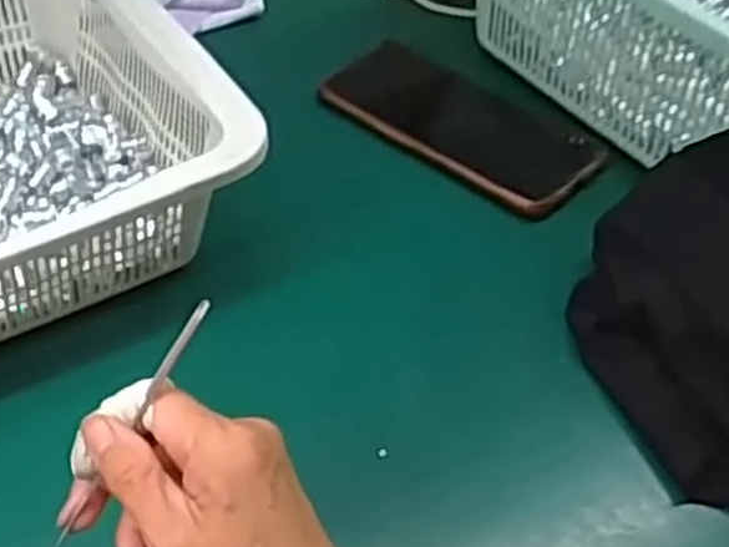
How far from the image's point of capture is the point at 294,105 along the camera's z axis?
0.63m

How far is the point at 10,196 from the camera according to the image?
50.0cm

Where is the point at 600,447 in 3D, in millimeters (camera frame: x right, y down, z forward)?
(108, 84, 481)

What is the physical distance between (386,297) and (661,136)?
0.18 meters

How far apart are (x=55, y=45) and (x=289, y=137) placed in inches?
6.20

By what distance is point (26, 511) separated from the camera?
40.2 cm

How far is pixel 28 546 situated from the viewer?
389 millimetres

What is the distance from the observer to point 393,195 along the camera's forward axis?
1.929 feet

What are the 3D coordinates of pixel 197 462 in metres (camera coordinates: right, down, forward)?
(-0.055, 0.062, 0.312)

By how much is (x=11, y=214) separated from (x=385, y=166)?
22.6 cm

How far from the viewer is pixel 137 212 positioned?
0.43m

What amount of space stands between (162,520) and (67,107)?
33.4 cm

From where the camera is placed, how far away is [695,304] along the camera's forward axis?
0.48 meters

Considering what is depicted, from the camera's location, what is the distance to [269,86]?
2.112 feet

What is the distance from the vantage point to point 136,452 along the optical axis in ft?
1.04

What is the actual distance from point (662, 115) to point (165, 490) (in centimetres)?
38.6

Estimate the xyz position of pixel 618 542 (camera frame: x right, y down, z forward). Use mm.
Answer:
(108, 118, 439)

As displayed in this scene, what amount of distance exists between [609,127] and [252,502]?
38.8cm
